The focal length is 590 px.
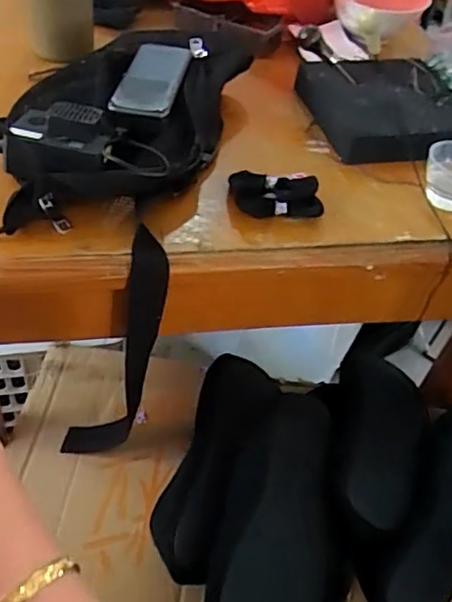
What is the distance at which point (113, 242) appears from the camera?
1.481ft

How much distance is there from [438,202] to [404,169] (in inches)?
1.99

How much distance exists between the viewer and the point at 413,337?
43.71 inches

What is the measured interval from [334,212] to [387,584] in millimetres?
322

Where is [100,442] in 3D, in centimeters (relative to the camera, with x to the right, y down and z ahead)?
(-13.3, 14.9, 63.1)

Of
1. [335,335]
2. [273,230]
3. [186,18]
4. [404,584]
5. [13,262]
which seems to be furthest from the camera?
[335,335]

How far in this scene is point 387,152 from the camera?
553mm

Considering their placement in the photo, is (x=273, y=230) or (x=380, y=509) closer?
(x=273, y=230)

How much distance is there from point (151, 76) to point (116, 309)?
215 millimetres

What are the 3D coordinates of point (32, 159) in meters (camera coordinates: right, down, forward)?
(-0.148, -0.108, 0.438)

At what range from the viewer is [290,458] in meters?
0.578

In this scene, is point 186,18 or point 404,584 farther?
point 186,18

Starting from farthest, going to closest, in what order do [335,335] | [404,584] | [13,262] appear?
[335,335]
[404,584]
[13,262]

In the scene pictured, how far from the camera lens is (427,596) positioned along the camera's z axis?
1.801 ft

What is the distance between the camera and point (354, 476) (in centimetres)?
56.0

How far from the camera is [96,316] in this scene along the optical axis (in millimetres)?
503

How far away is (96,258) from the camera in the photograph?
44.2 centimetres

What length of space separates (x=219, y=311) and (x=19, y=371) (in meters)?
0.399

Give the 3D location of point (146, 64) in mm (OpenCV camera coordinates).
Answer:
(-76, -225, 540)

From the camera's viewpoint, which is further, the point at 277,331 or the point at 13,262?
the point at 277,331

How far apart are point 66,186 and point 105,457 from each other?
0.321 metres

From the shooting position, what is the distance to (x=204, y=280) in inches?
18.28

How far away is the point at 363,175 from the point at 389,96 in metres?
0.108
